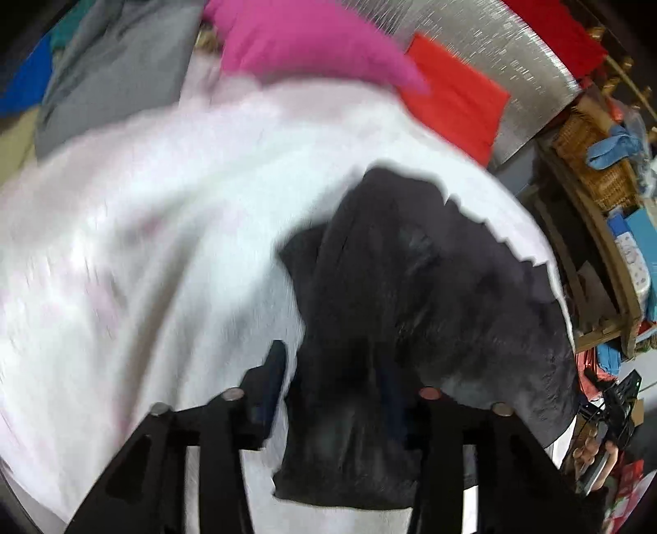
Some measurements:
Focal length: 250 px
Operator: depth from camera for pixel (x=199, y=113)
Reply in plain English.
Robot: Looks like 10.4 inches.
Operator: depth from camera for pixel (x=157, y=99)
Reply in plain English.
Robot: Looks like 9.1 inches.
Operator: depth from camera for pixel (x=250, y=438)
Reply in plain English.
Robot: Looks like 2.6 inches.
Operator: depth from camera for pixel (x=400, y=380)
Reply in plain English.
Robot: Looks like 3.4 inches.
Operator: depth from camera for pixel (x=243, y=270)
Reply in plain English.
Robot: Looks like 7.2 inches.
Operator: depth from camera for pixel (x=356, y=103)
Reply in plain English.
Robot: Looks like 14.1 inches.
Operator: what is distance of pixel (x=200, y=193) to the camera
Reply in plain English.
Robot: About 7.8 inches.
